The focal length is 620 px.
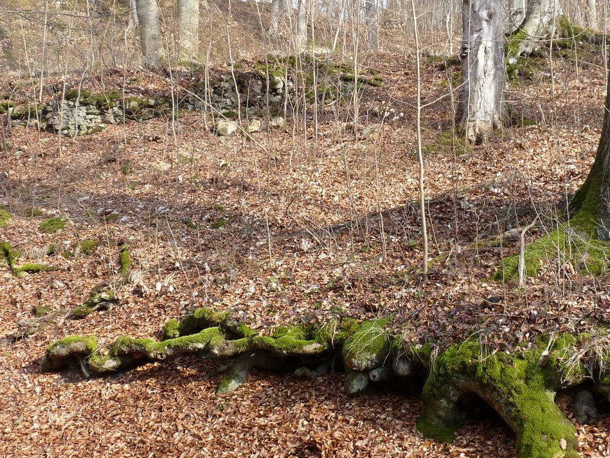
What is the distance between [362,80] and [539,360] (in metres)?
10.3

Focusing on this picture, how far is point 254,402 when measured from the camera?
518cm

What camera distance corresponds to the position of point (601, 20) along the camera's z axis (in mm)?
14303

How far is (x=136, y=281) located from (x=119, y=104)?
7.88 m

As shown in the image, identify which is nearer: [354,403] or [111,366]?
[354,403]

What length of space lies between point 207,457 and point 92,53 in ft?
43.1

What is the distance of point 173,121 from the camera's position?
12.3m

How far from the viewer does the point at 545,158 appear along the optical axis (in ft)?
27.3

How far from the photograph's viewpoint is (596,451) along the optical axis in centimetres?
355

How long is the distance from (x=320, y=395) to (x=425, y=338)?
3.51 feet

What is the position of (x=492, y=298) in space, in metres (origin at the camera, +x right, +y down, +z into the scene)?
(1.39, 0.52, 4.47)

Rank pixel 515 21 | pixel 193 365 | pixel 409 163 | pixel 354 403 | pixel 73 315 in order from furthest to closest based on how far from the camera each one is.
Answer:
pixel 515 21
pixel 409 163
pixel 73 315
pixel 193 365
pixel 354 403

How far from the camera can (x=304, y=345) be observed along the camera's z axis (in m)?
5.09

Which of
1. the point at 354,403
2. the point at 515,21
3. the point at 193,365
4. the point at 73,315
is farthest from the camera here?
the point at 515,21

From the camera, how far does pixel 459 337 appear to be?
4.30 meters

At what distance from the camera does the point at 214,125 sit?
42.7 feet

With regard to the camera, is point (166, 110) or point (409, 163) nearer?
point (409, 163)

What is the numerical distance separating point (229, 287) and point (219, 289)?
0.13 meters

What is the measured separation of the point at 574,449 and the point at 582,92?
8.87 metres

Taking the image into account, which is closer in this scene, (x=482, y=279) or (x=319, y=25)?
(x=482, y=279)

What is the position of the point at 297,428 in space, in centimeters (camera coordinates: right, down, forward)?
(-5, 149, 463)

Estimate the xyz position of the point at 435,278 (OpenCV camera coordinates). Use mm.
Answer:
(1121, 427, 5212)

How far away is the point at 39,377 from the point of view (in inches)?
259
